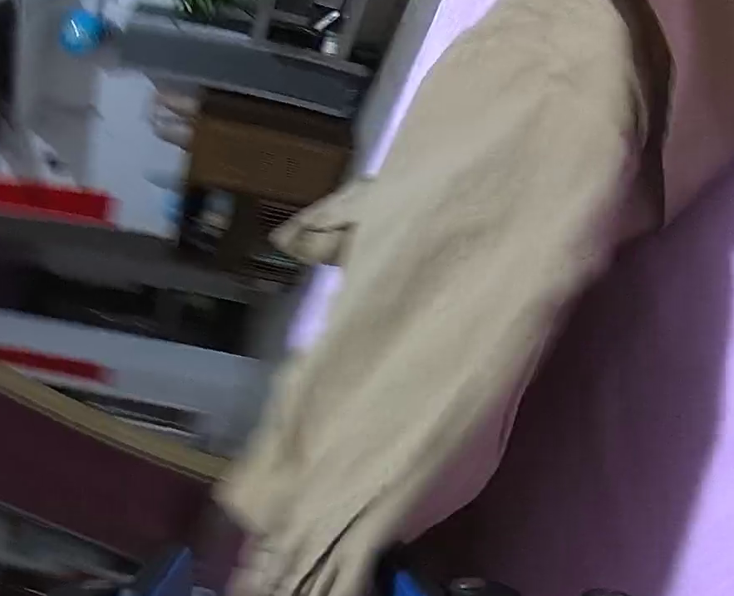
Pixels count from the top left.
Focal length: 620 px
Operator: Tell me how far into the scene the surface at column 580, row 351 sits, measured from the camera. (in meters)
Robot: 0.20 m
Operator: Given the surface at column 39, row 539 and the surface at column 73, row 183, return the one farther from the camera.
Robot: the surface at column 39, row 539
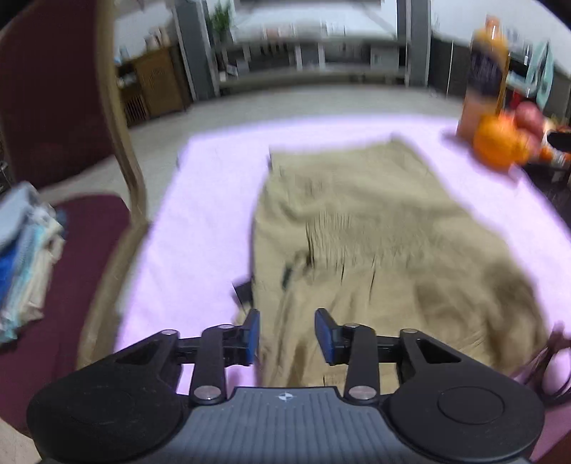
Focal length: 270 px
Operator: Tell me how far into the scene the surface at column 380, row 196 sits, measured from the camera. (in meters)
Robot: 0.31 m
Operator: Given the surface at column 390, row 279 and the surface at column 234, row 186, return the one farther from the camera.
Robot: the surface at column 234, row 186
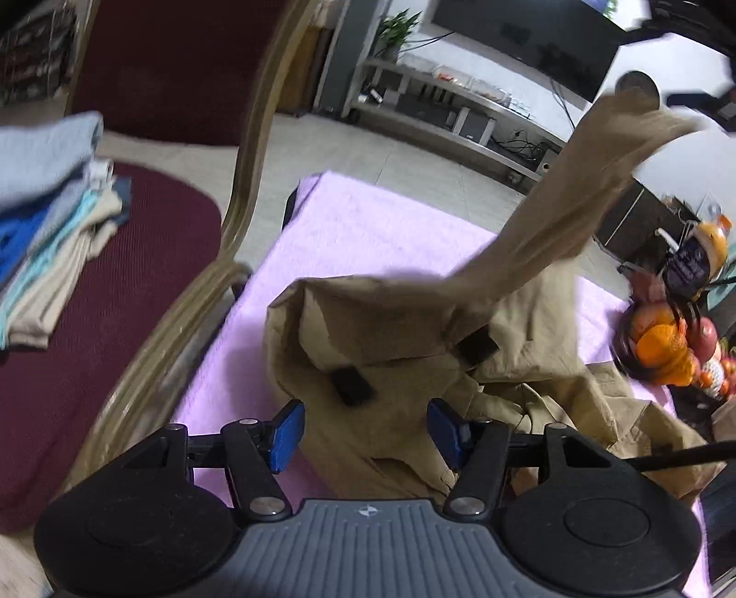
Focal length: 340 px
Operator: Tell me how far into the scene the surface at column 204, row 286 sits, measured from the camera. (in meters)
Robot: 0.27 m
Operator: Given the surface at column 648, row 342 and the surface at column 398, row 474, return the one farther from the camera.
Robot: the surface at column 648, row 342
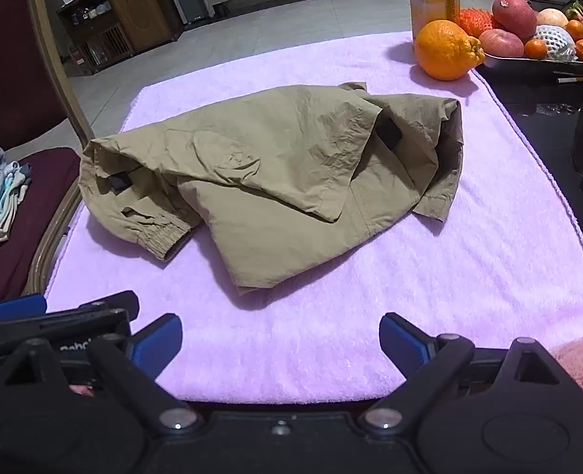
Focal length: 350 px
Operator: Tell me how far into the scene the surface at column 227, row 82 sits, measured from the camera. (in meters)
Robot: 0.60 m
Operator: Given the surface at column 578, row 174 and the surface at column 68, row 199, return the one farther from the camera.
Robot: the surface at column 68, row 199
